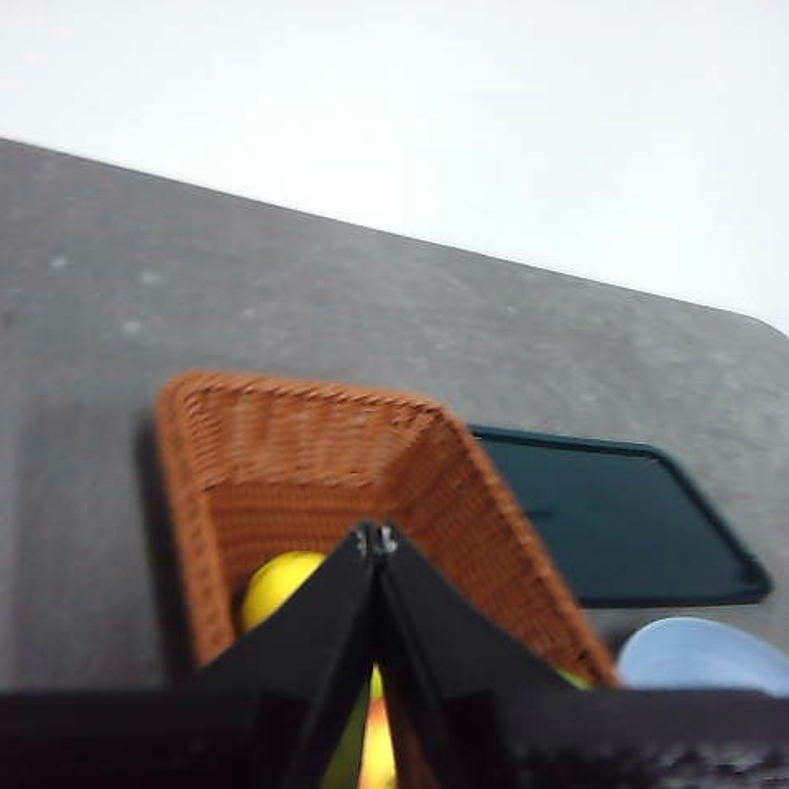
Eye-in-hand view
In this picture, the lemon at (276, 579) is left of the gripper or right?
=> left
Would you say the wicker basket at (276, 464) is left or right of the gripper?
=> left
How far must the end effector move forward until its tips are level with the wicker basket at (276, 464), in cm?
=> 29.9 centimetres
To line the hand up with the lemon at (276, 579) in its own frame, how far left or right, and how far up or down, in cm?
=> 4.4 centimetres left and 11.9 centimetres down
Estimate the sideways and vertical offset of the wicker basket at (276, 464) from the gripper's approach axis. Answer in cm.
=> 6.0 centimetres left and 12.4 centimetres down
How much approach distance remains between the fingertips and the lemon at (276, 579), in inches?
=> 6.8 inches
